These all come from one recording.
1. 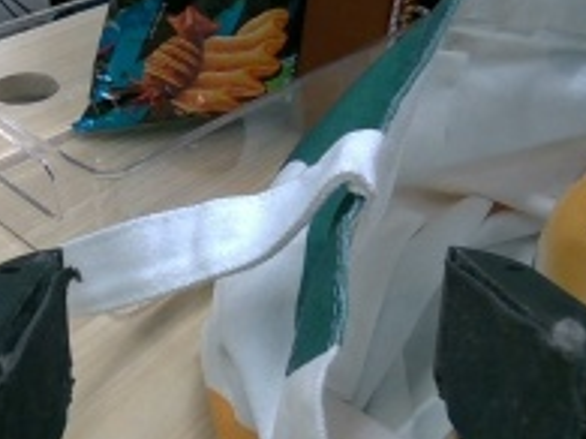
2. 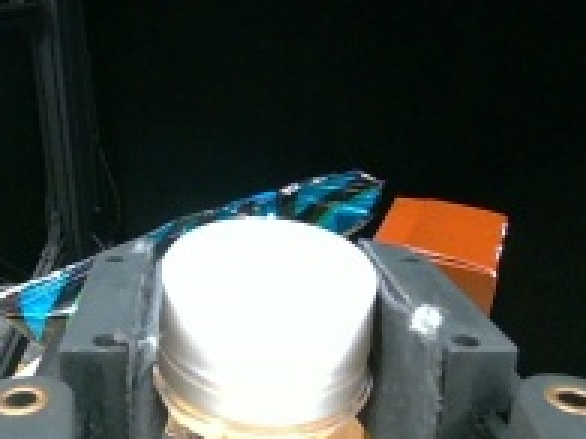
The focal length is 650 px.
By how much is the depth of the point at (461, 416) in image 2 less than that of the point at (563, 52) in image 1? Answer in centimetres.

23.6 cm.

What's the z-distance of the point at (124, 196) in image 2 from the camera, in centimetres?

About 138.7 cm.

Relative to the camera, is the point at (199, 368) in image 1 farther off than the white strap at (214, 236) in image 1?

Yes.

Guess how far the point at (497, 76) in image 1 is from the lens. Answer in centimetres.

About 30.7 cm.

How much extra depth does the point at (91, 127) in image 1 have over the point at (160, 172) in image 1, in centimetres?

About 12.5 cm.

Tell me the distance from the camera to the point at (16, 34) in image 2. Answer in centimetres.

About 119.9 cm.

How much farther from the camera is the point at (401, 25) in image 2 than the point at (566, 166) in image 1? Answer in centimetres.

67.0 cm.

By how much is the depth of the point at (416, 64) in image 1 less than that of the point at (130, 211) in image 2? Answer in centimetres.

119.4 cm.

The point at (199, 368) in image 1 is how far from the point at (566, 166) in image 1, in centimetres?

About 20.6 cm.

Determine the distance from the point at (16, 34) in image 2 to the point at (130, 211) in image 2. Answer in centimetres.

About 42.6 cm.

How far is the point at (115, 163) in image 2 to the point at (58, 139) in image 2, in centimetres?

About 13.0 cm.

